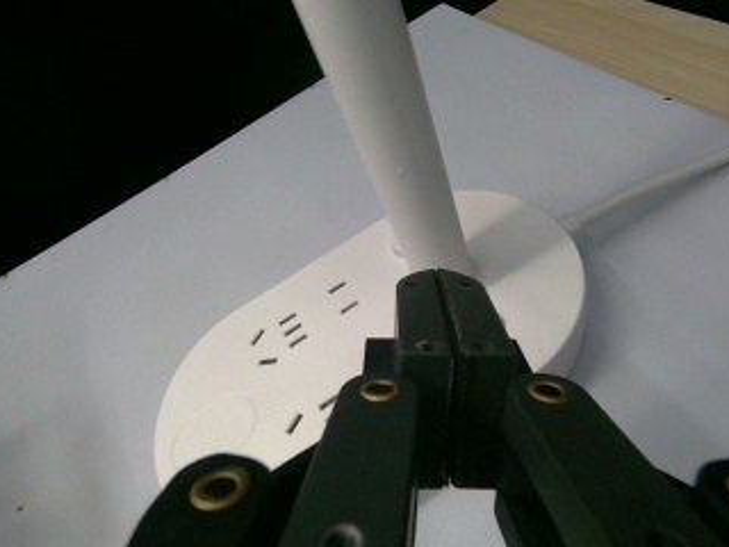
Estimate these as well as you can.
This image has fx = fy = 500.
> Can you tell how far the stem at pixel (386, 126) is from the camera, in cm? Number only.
12.3
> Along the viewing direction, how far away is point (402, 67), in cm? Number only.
11.4
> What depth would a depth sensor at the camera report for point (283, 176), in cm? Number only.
32.2
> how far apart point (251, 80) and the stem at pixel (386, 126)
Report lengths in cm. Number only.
32.1
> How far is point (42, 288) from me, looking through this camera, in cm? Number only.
33.6
